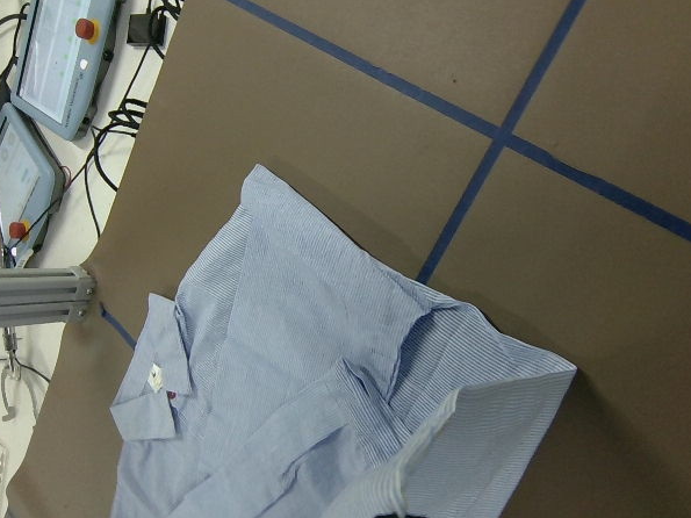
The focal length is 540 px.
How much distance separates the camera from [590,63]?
36.5cm

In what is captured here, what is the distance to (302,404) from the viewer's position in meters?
0.49

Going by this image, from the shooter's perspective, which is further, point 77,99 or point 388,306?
point 77,99

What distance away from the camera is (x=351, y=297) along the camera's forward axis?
1.475 feet

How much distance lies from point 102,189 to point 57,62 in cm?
22.5

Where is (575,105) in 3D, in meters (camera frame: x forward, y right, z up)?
(0.371, 0.160, 0.107)

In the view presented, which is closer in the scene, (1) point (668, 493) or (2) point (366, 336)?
(1) point (668, 493)

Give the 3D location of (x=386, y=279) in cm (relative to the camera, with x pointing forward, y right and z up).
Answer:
(43.3, 3.3, -1.6)

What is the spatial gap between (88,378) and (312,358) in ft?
1.21

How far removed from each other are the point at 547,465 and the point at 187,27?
0.56 m

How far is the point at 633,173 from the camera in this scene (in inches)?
13.79

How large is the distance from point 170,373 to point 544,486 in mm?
403

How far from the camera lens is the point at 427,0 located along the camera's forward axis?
0.43 m

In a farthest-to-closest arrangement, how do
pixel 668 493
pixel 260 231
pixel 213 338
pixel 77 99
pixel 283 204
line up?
pixel 77 99, pixel 213 338, pixel 260 231, pixel 283 204, pixel 668 493

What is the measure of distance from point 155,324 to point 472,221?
38.2cm

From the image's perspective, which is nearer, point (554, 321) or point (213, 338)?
point (554, 321)

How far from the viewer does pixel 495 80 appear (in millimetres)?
402

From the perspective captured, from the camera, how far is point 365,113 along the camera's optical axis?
0.47 meters

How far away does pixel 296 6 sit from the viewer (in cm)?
50.9

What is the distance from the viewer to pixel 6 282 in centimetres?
59.6

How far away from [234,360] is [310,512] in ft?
0.53

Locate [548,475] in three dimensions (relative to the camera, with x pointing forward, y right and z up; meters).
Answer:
(0.378, 0.144, -0.154)

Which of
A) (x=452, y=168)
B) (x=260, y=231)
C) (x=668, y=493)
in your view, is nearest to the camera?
(x=668, y=493)
